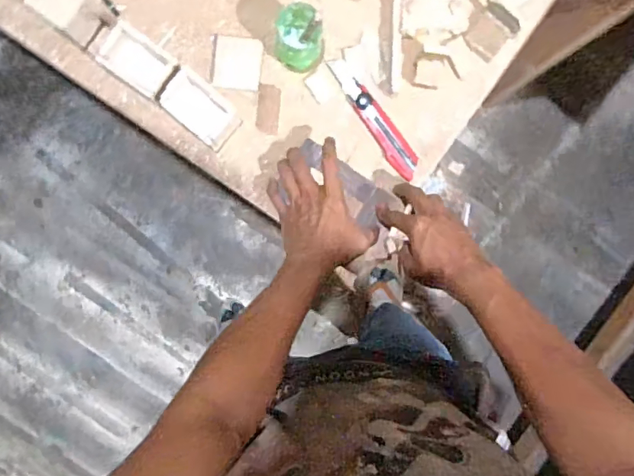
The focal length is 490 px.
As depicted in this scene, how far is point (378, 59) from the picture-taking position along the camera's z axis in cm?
67.7

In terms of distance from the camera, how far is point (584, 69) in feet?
5.36

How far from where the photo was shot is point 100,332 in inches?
56.38

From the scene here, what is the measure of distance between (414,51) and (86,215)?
112.7 cm

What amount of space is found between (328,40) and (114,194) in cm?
98.6

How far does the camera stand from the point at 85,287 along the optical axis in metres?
1.42

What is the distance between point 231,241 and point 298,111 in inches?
33.73

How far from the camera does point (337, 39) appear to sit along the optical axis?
67.8 cm

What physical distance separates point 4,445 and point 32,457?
0.299ft

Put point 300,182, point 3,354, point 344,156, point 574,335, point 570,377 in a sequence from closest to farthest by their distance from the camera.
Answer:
1. point 570,377
2. point 300,182
3. point 344,156
4. point 3,354
5. point 574,335

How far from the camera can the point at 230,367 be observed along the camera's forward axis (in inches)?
16.64

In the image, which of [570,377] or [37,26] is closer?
[570,377]

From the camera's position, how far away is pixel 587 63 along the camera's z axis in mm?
1643

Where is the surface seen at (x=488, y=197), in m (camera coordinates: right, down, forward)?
(0.529, -0.123, 1.567)

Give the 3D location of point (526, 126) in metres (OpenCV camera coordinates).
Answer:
(0.653, -0.347, 1.598)

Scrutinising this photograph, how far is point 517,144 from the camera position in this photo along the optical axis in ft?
5.23

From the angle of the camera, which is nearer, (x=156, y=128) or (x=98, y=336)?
(x=156, y=128)

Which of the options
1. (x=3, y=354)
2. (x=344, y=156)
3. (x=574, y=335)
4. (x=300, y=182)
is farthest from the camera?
(x=574, y=335)

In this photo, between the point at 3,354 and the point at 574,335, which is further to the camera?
the point at 574,335

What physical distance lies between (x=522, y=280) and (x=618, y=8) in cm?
85.1

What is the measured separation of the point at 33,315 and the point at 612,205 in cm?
187.3

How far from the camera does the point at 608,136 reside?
166.8 centimetres

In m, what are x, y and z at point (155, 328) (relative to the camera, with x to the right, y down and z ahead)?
(-0.496, 0.277, 1.449)
